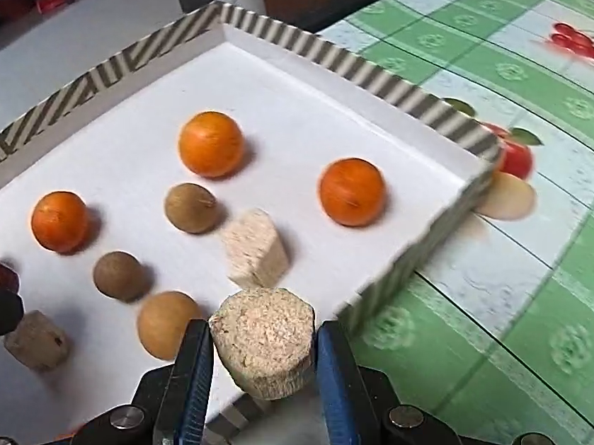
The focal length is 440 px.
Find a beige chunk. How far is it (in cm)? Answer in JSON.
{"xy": [262, 332], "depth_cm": 11.6}
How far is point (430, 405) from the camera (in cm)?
14.6
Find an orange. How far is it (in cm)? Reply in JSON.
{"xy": [352, 189], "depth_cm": 18.4}
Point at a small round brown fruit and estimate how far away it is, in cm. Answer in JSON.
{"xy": [191, 208], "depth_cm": 20.0}
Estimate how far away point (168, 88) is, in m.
0.290
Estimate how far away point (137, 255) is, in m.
0.211
